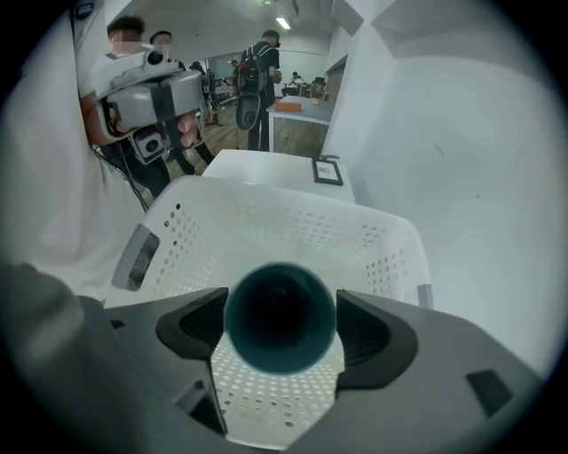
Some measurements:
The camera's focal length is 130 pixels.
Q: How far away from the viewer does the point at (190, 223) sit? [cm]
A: 20.9 centimeters
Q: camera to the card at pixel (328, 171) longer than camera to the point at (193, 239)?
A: yes
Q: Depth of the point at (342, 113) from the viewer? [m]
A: 0.647 meters
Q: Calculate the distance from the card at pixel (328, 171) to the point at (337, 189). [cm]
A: 9.5 centimeters
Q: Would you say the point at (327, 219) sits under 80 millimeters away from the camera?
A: no
